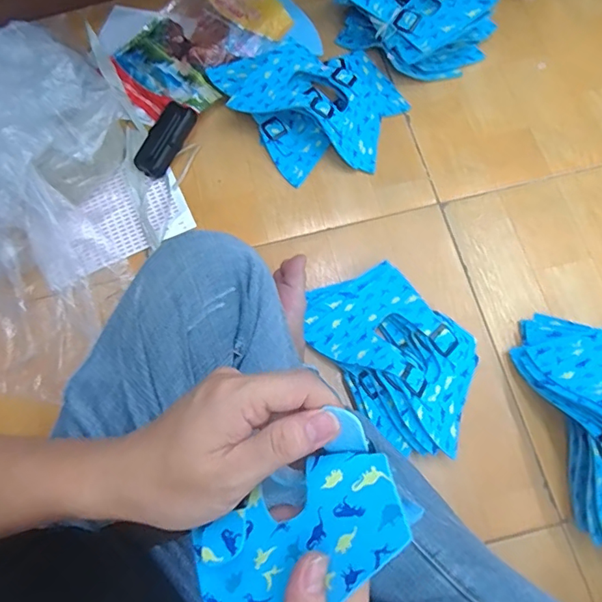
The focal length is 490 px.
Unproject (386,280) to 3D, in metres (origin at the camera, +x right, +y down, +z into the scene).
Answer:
(0.104, -0.025, 0.601)

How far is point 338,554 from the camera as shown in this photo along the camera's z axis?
23.7 centimetres

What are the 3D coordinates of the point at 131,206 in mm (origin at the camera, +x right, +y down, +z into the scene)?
(-235, -131, 662)

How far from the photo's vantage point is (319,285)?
2.061 feet

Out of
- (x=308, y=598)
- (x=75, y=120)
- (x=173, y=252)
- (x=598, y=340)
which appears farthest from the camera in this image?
(x=75, y=120)

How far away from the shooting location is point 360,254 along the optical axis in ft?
2.144

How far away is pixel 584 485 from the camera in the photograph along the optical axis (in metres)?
0.533

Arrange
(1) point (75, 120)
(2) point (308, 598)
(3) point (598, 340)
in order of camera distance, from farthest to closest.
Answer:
(1) point (75, 120) → (3) point (598, 340) → (2) point (308, 598)

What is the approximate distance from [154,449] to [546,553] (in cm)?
50.7

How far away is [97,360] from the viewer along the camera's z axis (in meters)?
0.423

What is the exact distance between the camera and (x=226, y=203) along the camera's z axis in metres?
0.669

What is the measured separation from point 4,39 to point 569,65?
30.94 inches

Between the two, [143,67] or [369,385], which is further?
[143,67]

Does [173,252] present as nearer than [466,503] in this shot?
Yes

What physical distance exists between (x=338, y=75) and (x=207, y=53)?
20.2 cm

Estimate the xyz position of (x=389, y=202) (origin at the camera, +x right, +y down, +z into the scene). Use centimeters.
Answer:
(12.1, -13.6, 67.2)

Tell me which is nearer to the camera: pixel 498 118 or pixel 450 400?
pixel 450 400

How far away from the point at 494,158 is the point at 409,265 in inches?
8.07

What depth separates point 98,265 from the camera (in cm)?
64.0

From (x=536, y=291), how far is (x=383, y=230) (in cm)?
20.6

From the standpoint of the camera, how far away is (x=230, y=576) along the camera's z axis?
0.256m

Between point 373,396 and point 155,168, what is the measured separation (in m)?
0.410

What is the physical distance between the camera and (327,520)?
242 mm
